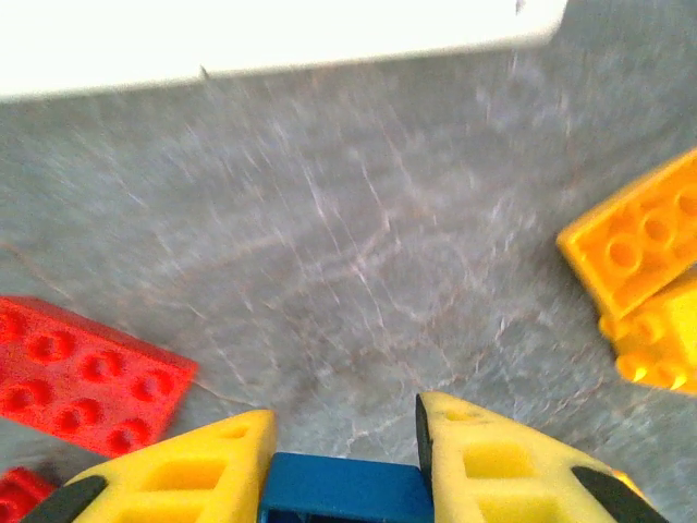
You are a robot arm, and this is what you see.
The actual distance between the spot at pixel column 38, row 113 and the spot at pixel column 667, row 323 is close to 22.8 cm.
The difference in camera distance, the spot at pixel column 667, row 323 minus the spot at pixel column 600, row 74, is -4.1 cm.
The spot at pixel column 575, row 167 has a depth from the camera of 17.2 cm.
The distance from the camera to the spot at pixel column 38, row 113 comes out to 15.5 cm.
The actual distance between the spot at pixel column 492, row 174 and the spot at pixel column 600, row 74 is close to 6.6 cm.
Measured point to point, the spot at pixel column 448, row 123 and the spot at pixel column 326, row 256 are 7.2 cm apart.
